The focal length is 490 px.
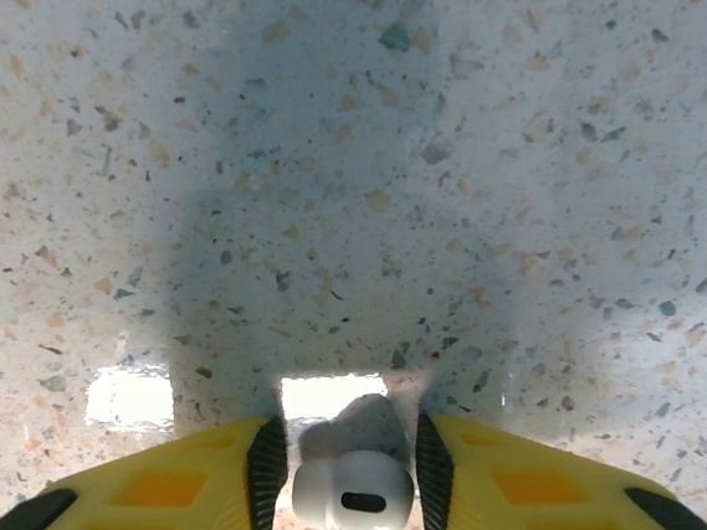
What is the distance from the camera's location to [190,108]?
0.070m

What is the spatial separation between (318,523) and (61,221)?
0.069 meters

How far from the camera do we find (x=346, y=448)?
0.309ft

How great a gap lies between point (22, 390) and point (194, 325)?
0.035m

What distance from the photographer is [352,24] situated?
0.067 meters

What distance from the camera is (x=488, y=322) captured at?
85mm

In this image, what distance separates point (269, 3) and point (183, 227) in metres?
0.035

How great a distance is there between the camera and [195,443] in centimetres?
7.6

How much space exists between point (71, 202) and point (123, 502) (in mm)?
44

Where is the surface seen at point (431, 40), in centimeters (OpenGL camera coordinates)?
(1.1, 3.2, -6.8)

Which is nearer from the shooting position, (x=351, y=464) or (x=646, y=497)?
(x=646, y=497)

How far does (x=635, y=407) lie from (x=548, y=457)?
0.109ft

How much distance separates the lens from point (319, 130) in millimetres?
72

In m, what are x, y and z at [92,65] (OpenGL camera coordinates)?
(-0.037, 0.028, -0.067)

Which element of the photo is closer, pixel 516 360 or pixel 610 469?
pixel 610 469

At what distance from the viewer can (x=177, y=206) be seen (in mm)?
75

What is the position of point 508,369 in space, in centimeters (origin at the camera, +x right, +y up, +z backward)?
(2.8, -1.9, -8.9)

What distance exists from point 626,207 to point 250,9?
65 mm

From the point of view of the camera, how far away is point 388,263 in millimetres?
80

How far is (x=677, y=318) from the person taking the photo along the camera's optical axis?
87mm
